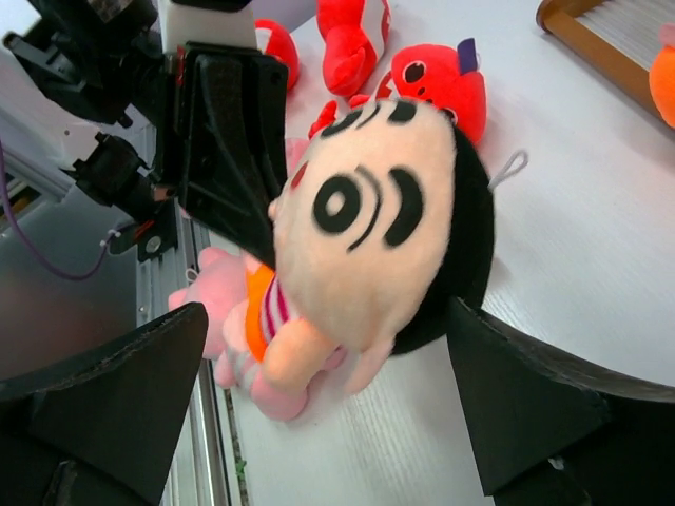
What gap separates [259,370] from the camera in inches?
13.50

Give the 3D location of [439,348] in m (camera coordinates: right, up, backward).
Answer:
(0.085, -0.079, -0.357)

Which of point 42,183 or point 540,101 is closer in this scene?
point 540,101

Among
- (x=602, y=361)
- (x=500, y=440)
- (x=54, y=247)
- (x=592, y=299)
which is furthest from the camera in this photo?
(x=54, y=247)

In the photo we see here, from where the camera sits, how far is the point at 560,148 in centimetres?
39.8

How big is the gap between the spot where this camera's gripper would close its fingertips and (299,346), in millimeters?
46

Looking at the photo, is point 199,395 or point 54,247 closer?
point 199,395

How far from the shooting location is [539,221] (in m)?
0.372

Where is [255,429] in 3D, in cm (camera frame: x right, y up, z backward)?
(-8.0, -16.6, -39.7)

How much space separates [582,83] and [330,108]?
27.3cm

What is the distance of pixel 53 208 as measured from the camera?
2.872 ft

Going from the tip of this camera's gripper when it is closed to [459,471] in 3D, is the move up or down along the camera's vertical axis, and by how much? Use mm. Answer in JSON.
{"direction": "down", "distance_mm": 140}

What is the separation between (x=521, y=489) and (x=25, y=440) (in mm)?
94

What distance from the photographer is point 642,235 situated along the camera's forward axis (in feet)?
1.072

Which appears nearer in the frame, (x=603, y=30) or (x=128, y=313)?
(x=603, y=30)

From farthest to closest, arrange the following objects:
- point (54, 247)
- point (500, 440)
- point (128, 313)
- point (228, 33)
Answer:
point (54, 247) → point (128, 313) → point (228, 33) → point (500, 440)

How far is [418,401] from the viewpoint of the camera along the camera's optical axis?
1.125 feet

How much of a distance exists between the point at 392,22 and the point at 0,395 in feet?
2.295

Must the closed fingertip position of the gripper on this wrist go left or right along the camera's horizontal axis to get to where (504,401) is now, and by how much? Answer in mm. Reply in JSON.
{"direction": "right", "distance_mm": 44}

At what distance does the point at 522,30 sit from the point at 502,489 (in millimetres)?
552

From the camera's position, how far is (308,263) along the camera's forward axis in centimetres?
16.2

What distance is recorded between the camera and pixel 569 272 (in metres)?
0.339

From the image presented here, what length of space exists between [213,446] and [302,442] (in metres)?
0.100

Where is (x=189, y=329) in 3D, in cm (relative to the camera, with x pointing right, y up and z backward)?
(-4.8, -2.3, -13.2)

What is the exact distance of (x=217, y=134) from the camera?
0.230m

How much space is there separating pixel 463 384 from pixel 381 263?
0.157 ft

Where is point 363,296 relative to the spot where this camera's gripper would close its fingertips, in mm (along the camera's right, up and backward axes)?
(14, 4, -5)
